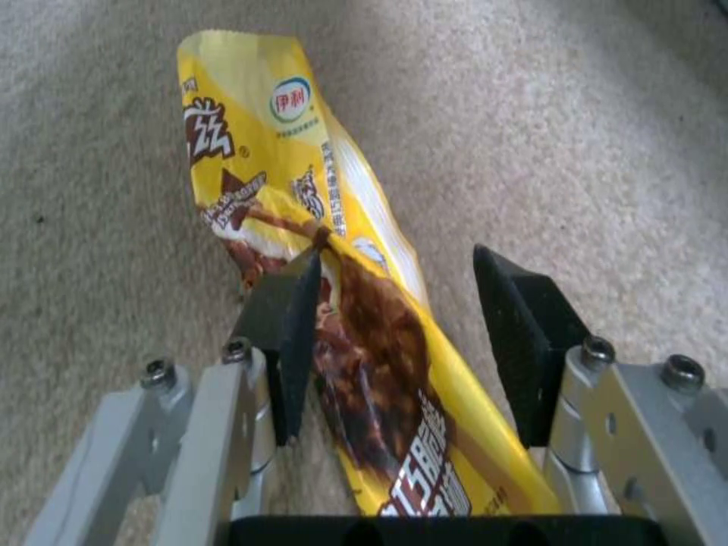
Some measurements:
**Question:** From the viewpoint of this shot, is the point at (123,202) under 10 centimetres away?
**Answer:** nope

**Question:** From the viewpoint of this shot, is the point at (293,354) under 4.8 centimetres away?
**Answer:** nope

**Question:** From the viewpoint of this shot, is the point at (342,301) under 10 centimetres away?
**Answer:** nope

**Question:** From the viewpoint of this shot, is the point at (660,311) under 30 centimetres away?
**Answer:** yep

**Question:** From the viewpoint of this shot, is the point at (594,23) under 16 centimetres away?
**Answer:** nope

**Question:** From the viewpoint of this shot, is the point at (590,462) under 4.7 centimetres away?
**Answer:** nope

